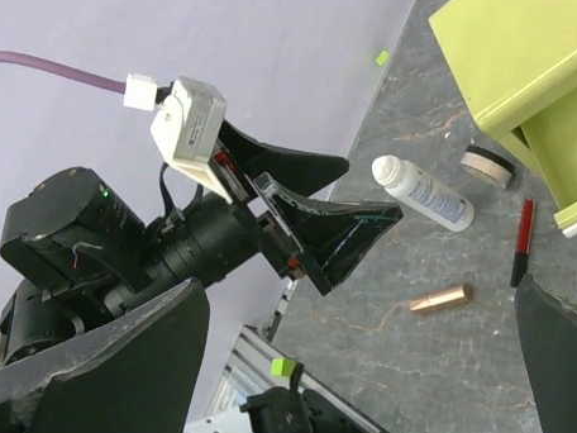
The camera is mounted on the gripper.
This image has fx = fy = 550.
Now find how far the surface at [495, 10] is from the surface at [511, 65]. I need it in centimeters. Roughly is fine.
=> Straight-line distance, the surface at [511, 65] to the surface at [495, 10]: 6 cm.
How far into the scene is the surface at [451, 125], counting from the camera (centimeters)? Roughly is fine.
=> The estimated depth of the surface at [451, 125] from the camera is 73 cm.
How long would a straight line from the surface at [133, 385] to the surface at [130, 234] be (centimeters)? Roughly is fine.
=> The vector from the surface at [133, 385] to the surface at [130, 234] has a length of 27 cm.
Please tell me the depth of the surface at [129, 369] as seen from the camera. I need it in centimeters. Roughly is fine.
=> The distance between the lens and the surface at [129, 369] is 11 cm.
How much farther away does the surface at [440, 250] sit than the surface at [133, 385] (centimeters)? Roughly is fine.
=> Taking the surface at [133, 385] as the reference, the surface at [440, 250] is farther away by 56 cm.
